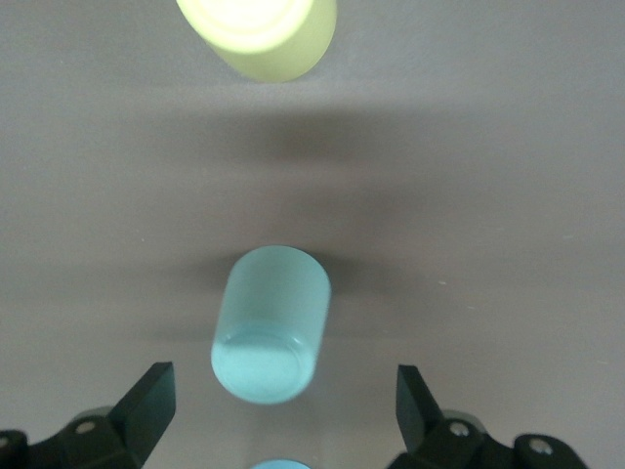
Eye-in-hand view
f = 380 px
Q1. Camera distance of the yellow cup at [259, 29]? [cm] Round it. Answer in JSON.
A1. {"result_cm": 15}

Q2. Along its longest axis, how long is the green cup at [270, 327]? [cm] Round it. Answer in JSON.
A2. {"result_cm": 10}

Q3. I need the width of the green cup at [270, 327]. [cm] Round it. Answer in JSON.
A3. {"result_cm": 6}

Q4. Need depth of the green cup at [270, 327] from the camera. [cm] Round it. Answer in JSON.
A4. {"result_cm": 19}

